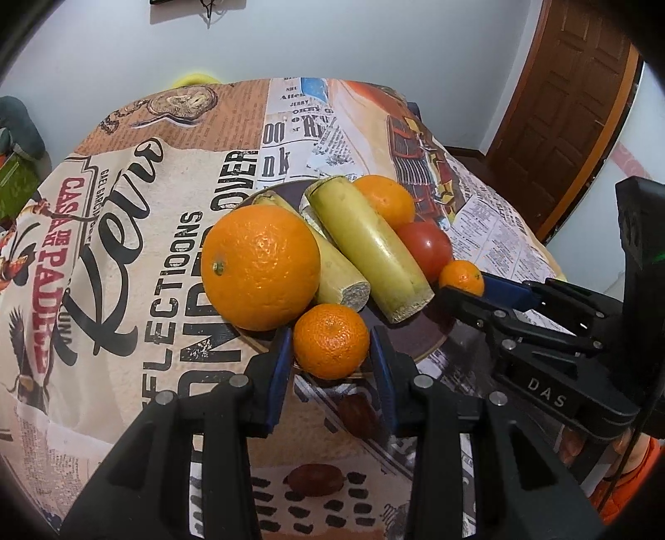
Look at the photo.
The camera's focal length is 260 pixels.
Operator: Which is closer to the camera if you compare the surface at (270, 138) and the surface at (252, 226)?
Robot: the surface at (252, 226)
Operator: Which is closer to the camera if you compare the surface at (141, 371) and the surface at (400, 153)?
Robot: the surface at (141, 371)
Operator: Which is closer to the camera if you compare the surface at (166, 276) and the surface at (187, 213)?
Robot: the surface at (166, 276)
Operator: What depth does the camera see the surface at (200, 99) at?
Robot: 32.5 cm
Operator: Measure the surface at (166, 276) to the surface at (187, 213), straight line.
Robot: 7.3 cm
